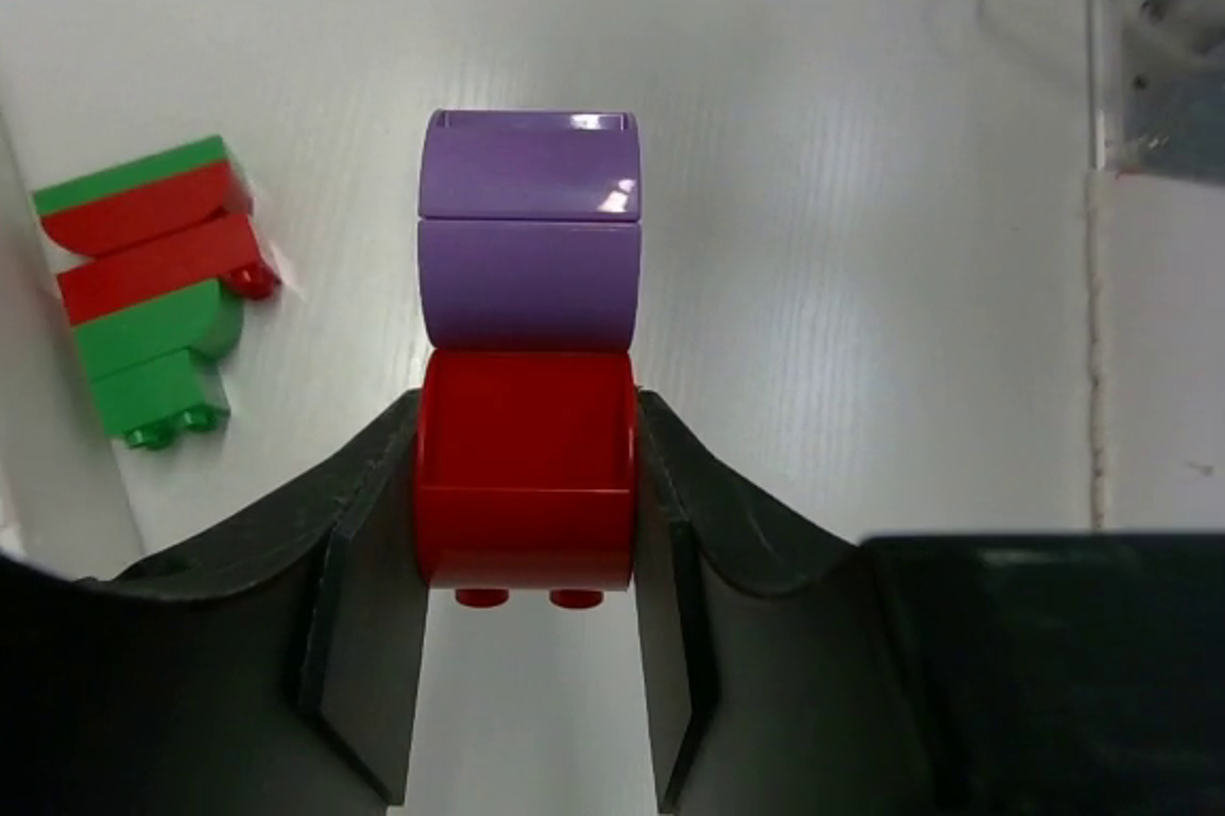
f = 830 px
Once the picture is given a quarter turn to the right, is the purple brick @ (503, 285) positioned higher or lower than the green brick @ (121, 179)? Lower.
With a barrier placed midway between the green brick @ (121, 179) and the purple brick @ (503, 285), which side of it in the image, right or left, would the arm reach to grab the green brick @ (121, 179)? Left.
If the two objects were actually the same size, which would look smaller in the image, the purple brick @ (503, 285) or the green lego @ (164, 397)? The green lego.
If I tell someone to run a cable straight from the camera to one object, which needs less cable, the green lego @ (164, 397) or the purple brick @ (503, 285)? The purple brick.
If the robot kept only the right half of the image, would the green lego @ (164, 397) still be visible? No.
